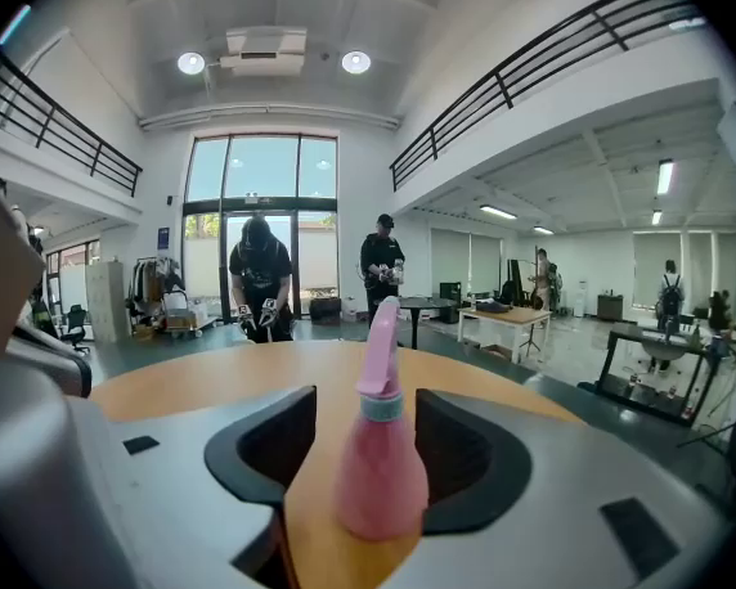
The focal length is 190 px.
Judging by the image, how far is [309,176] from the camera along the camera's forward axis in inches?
126.74

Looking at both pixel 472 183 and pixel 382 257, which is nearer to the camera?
pixel 382 257

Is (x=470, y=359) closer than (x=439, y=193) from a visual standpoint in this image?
Yes

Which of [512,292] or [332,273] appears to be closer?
[332,273]

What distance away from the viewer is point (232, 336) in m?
2.391

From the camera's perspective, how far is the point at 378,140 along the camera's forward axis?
332.2cm

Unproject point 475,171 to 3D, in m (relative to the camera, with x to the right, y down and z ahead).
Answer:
(1.164, -1.343, 1.750)

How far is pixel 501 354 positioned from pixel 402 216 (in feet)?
9.651

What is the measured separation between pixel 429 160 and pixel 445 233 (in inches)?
73.98

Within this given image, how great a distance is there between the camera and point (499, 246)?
465.5 centimetres

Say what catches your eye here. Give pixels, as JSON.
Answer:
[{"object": "bottle", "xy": [378, 470]}]

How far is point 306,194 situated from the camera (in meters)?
3.238

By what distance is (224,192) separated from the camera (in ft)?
9.126

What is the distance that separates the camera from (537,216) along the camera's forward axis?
3124 millimetres

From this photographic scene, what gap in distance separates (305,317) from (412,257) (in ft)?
7.691

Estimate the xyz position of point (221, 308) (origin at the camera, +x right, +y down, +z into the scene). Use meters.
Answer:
(-2.577, 0.230, 2.951)

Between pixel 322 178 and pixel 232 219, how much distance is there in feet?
5.895

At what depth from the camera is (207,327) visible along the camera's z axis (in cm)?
270.4
